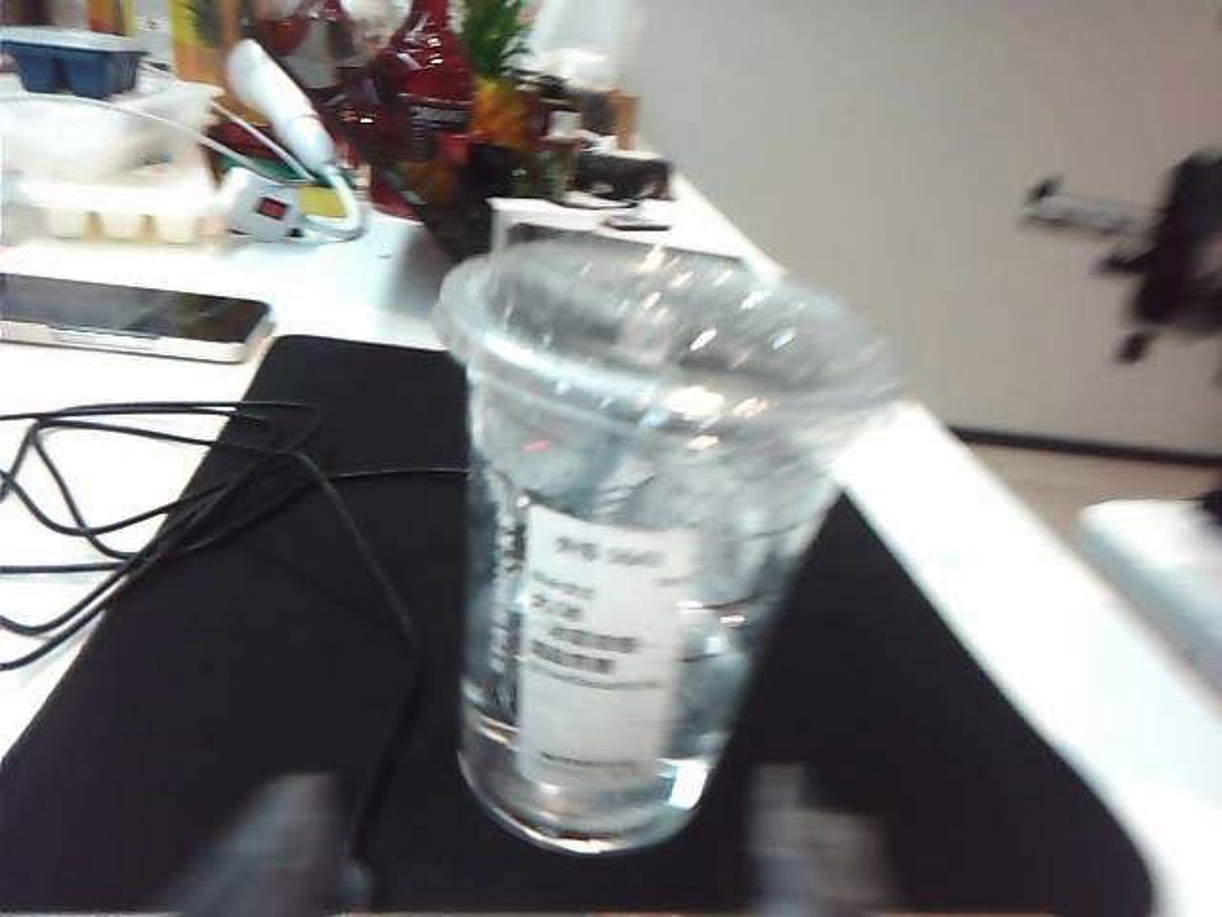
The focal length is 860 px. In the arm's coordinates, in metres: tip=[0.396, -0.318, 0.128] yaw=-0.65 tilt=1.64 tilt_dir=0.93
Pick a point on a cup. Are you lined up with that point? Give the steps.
Cup: pixel (650, 554)
Where the gripper would land if lowered vertically: below the image
Offset right in the image ≈ 0.013 m
Offset up in the image ≈ 0.065 m
Image right, in the arm's axes = (cos(yaw), sin(yaw)) = (cos(-0.65), sin(-0.65)) = (0.796, -0.605)
Image up, in the arm's axes = (-sin(yaw), cos(yaw)) = (0.605, 0.796)
Move = offset right × image right + offset up × image up = 0.013 × (0.796, -0.605) + 0.065 × (0.605, 0.796) = (0.050, 0.044) m
Goal = tip + move = (0.396, -0.318) + (0.050, 0.044) = (0.446, -0.274) m
Length of the move = √(0.050² + 0.044²) = 0.067 m
Lined up (within 0.02 m)? 0.067 ≥ 0.02, so no
